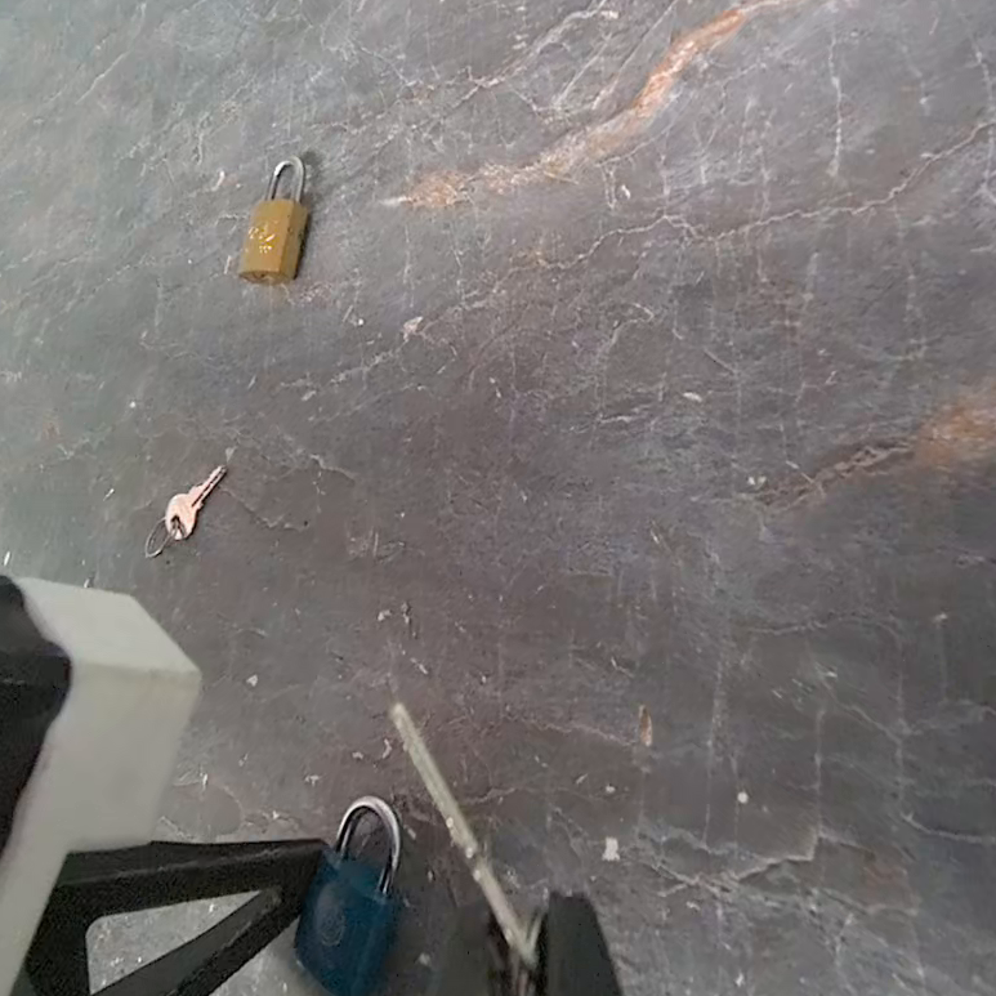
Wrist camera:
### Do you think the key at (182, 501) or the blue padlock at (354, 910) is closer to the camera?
the blue padlock

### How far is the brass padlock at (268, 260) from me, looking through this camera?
approximately 29.3 cm

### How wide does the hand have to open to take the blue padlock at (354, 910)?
approximately 2.4 cm

